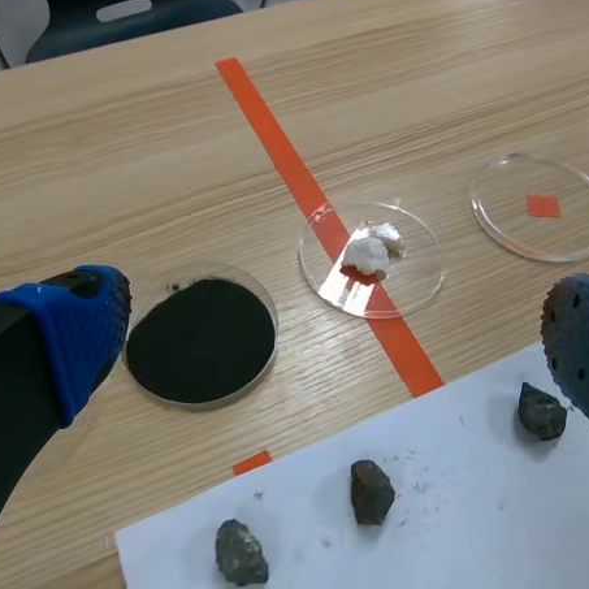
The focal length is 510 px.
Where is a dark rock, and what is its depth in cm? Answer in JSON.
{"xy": [241, 561], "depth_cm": 21.1}
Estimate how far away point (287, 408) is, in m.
0.27
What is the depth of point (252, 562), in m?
0.21
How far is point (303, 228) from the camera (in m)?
0.33
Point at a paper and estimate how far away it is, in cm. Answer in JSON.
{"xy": [498, 509], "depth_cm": 24.1}
